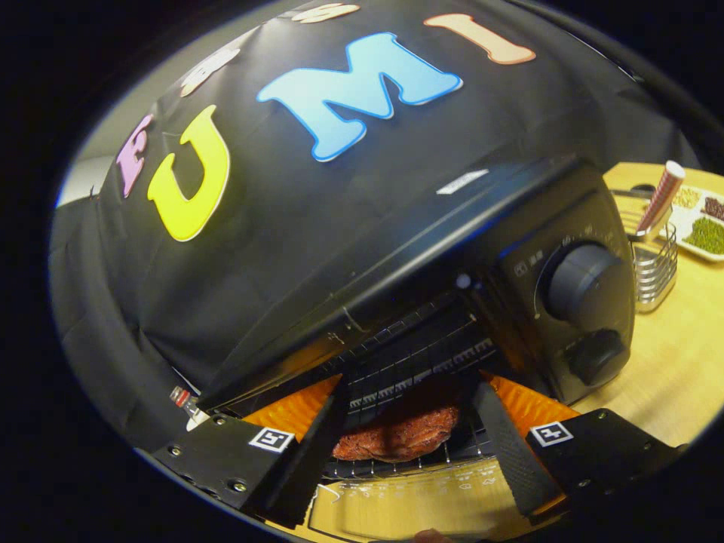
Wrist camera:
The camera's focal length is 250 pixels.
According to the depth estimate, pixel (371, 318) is 84 mm from the camera.
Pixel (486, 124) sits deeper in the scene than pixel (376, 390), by 67 mm.
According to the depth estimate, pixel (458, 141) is 327 mm from the camera.
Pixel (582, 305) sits 56 mm from the camera.
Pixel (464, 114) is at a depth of 305 mm.
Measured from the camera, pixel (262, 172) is 401 mm away.
